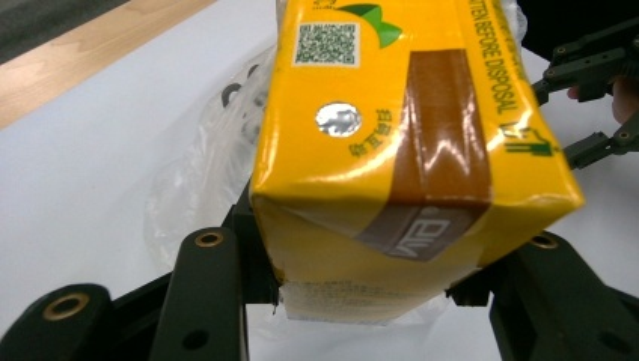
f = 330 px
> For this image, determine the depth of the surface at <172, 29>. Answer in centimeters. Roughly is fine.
30 cm.
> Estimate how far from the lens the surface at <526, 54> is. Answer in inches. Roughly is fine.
16 in.
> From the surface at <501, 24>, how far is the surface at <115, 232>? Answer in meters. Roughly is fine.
0.24 m.
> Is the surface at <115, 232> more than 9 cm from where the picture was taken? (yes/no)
Yes.
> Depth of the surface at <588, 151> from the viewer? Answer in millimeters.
221 mm.
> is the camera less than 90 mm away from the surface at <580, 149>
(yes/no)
No.
